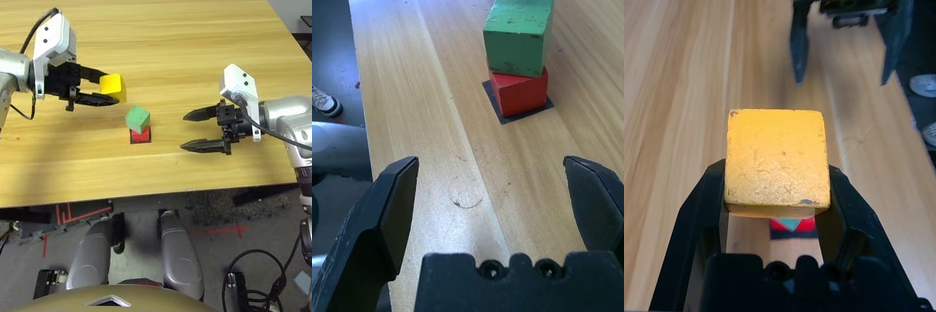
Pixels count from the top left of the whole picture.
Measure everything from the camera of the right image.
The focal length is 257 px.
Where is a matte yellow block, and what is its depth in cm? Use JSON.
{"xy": [776, 161], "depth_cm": 9.7}
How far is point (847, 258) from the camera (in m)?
0.083
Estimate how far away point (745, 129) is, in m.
0.101
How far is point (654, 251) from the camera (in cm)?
26.8
